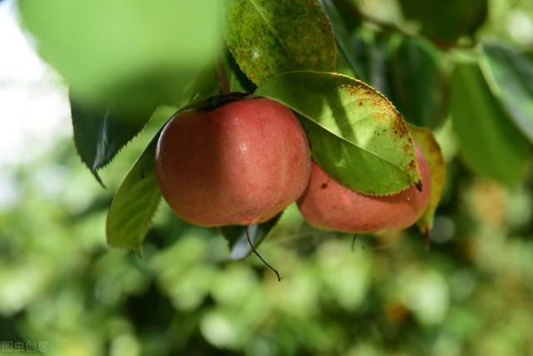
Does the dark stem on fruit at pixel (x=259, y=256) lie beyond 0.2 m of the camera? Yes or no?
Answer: Yes
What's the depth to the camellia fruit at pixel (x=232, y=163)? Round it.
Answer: Approx. 0.38 m
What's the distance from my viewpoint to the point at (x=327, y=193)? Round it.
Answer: Approx. 0.42 m
